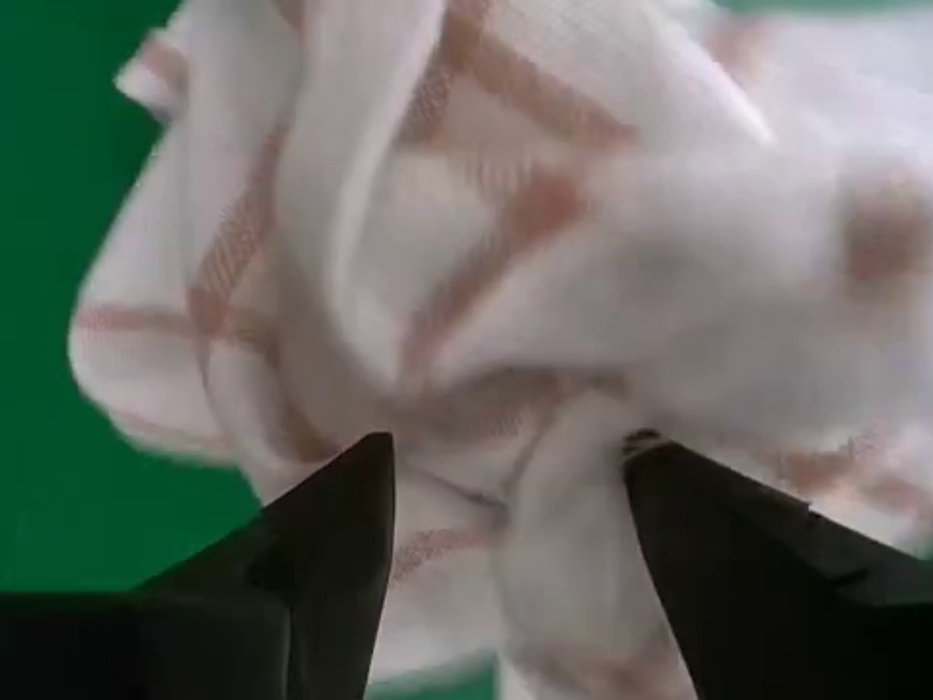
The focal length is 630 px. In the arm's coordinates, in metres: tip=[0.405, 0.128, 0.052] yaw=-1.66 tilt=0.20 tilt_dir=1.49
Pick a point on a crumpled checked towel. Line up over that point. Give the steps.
Crumpled checked towel: at (469, 370)
Going straight down, the gripper lands at: (524, 449)
Error right in the image ≈ -0.010 m
Error up in the image ≈ 0.015 m
Image right, in the arm's axes = (cos(yaw), sin(yaw)) = (cos(-1.66), sin(-1.66)) = (-0.089, -0.996)
Image up, in the arm's axes = (-sin(yaw), cos(yaw)) = (0.996, -0.089)
Move = error right * image right + error up * image up = -0.010 * (-0.089, -0.996) + 0.015 * (0.996, -0.089) = (0.016, 0.009) m
New position = tip + move = (0.405, 0.128) + (0.016, 0.009) = (0.421, 0.137) m
Distance to move = sqrt(0.016^2 + 0.009^2) = 0.018 m
Lined up before the move (within 0.02 m)? 0.018 < 0.02, so yes
